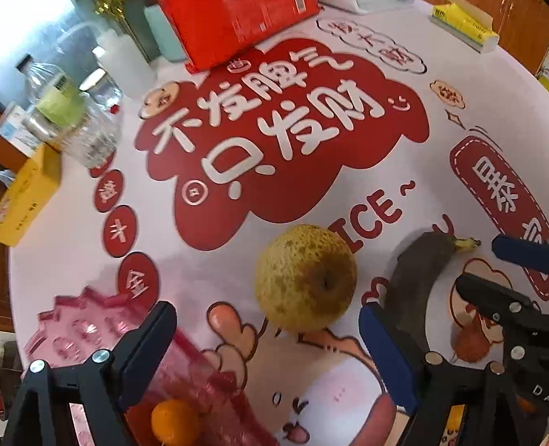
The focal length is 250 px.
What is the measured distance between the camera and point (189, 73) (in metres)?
0.333

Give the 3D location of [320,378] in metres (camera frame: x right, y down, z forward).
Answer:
(0.037, 0.119, 0.165)

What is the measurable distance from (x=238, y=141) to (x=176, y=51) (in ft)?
0.821

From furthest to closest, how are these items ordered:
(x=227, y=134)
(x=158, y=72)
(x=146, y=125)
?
(x=158, y=72) → (x=146, y=125) → (x=227, y=134)

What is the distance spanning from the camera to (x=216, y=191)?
9.40 inches

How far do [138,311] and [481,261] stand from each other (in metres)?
0.282

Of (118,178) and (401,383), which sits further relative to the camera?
(118,178)

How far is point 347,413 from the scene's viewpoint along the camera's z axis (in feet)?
0.493

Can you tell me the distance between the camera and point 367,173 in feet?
0.731

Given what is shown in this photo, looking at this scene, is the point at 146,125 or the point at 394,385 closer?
the point at 394,385

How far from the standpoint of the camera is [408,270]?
16.2cm

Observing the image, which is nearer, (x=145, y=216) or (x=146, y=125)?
(x=145, y=216)

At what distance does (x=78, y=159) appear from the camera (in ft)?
0.902

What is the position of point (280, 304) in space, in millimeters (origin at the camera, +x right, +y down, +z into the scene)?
(4, 47, 140)

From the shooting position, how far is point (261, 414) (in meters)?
0.159

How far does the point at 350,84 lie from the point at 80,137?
1.166ft

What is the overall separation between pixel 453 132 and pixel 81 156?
0.481 meters

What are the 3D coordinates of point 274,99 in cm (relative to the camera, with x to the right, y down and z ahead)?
(0.1, -14.7, 27.6)

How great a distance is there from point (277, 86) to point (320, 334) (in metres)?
0.281

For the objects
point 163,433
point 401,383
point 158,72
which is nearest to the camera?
point 401,383

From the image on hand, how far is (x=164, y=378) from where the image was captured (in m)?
0.160

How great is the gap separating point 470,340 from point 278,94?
31.7 centimetres

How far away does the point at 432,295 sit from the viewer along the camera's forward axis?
17.4cm
